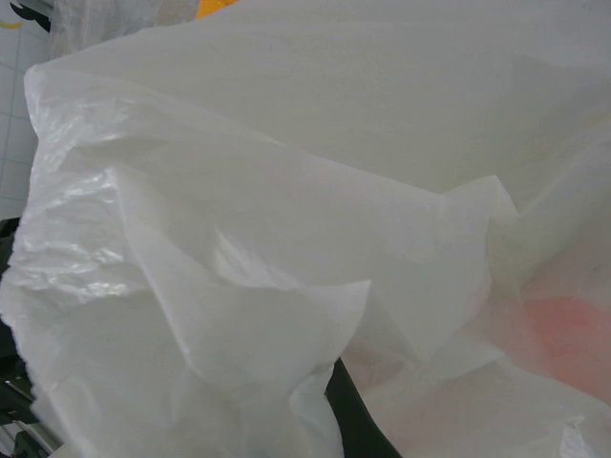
the point at [14, 196] depth (from camera):
0.701 metres
direct distance the point at [142, 24]–the point at [12, 176]:
0.441 metres
the point at [66, 51] ↔ the point at [14, 196] distance:
0.291 metres
the point at [514, 191] depth value:
0.200 metres
depth to the point at [592, 22]:
0.194 metres
